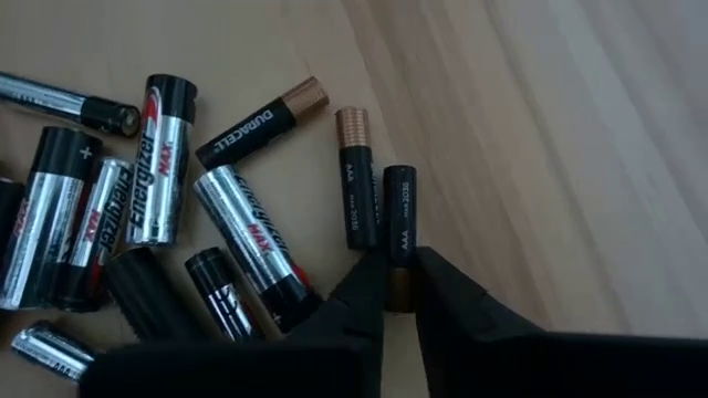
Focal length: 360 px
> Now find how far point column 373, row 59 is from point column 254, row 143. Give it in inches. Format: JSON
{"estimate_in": 1.9}
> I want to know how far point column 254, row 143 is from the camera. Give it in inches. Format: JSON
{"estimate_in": 4.2}
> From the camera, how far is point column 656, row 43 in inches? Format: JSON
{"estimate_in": 5.1}
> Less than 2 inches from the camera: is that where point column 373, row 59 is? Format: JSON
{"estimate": false}
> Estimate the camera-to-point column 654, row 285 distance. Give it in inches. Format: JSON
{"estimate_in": 4.6}
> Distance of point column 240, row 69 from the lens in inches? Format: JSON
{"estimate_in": 4.6}
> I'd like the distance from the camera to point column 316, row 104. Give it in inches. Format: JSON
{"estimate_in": 4.4}
